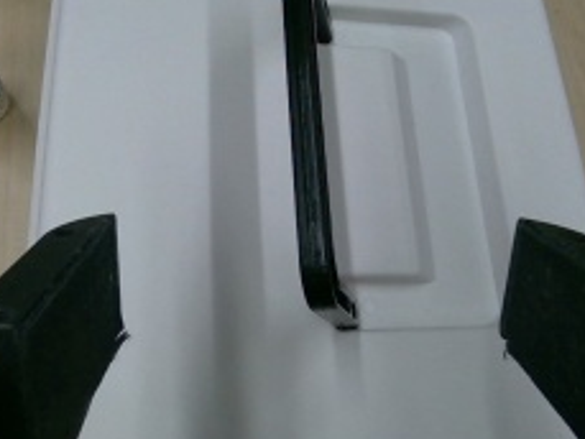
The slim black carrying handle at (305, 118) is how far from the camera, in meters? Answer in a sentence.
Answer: The distance between the lens and the slim black carrying handle at (305, 118) is 0.131 m.
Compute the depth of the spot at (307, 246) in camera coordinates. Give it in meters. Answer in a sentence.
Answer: In camera coordinates, the spot at (307, 246) has a depth of 0.122 m.
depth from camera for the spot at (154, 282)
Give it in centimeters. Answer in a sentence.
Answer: The spot at (154, 282) appears at a camera distance of 14.8 cm.
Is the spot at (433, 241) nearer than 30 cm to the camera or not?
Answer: Yes.
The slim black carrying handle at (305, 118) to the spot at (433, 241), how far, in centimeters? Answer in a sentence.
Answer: From the slim black carrying handle at (305, 118) to the spot at (433, 241) it is 6.8 cm.
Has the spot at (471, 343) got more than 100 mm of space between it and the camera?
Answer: Yes.
